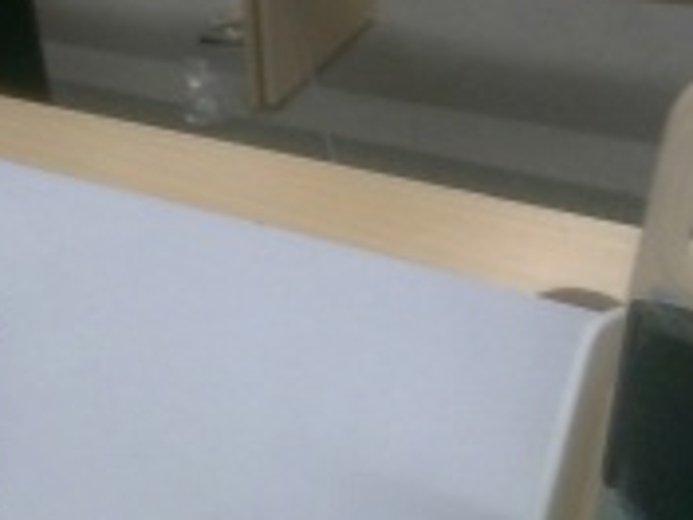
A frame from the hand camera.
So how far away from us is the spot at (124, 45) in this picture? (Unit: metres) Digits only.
2.238

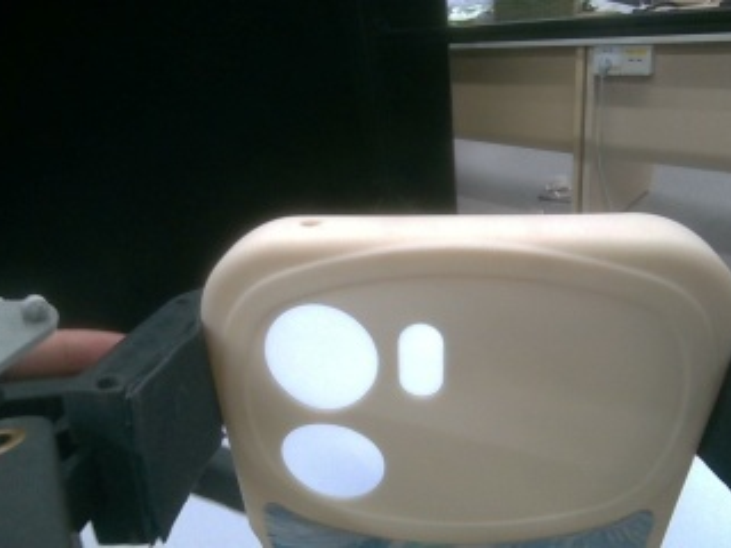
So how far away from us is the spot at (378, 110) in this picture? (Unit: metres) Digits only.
1.459

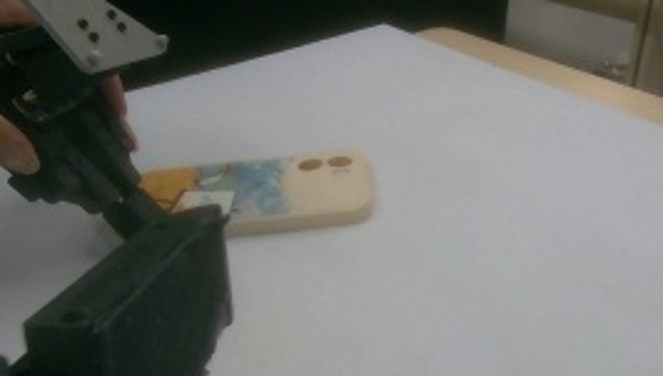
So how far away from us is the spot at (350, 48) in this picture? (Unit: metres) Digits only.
0.630

